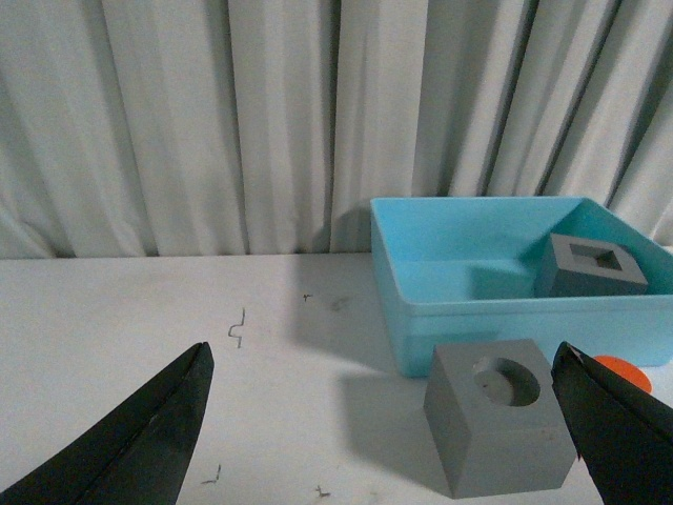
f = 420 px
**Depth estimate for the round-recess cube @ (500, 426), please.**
The camera is 11.2 in from the round-recess cube @ (500, 426).

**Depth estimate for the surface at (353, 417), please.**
The camera is 15.4 in from the surface at (353, 417).

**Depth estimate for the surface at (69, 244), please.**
The camera is 24.0 in from the surface at (69, 244).

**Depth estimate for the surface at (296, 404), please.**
The camera is 15.8 in from the surface at (296, 404).

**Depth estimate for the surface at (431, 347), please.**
The camera is 15.8 in from the surface at (431, 347).

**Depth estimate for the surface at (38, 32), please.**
The camera is 17.3 in from the surface at (38, 32).

